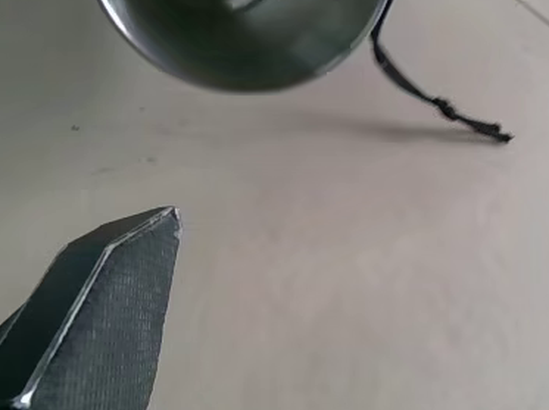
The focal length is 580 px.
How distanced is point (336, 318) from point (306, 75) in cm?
6.5

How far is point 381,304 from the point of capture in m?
0.160

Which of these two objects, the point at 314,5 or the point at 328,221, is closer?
the point at 314,5

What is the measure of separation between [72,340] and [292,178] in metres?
0.120

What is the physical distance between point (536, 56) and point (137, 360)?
207mm

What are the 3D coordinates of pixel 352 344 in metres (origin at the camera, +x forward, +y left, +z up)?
(0.153, -0.021, -0.036)

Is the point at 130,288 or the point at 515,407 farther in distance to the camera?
the point at 515,407

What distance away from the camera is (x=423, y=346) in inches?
6.06

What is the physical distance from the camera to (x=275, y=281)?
16.2cm

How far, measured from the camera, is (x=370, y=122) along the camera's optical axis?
0.196 m

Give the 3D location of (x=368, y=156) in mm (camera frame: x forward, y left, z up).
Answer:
(188, -31, 16)

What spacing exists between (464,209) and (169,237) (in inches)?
4.35

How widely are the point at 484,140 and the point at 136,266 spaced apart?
0.488 ft

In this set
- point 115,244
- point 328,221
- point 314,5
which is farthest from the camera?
point 328,221

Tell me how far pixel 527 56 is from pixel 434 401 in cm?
14.9

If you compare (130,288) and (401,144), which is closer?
(130,288)

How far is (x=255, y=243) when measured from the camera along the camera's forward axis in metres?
0.168

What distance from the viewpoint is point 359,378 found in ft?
0.486

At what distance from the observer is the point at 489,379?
0.150 m

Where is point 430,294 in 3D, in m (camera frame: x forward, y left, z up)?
(0.162, -0.044, -0.025)

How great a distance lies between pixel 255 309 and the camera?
0.514 feet

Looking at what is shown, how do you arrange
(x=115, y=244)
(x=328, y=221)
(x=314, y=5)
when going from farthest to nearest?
(x=328, y=221) > (x=314, y=5) > (x=115, y=244)

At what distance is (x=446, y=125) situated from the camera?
0.650 ft
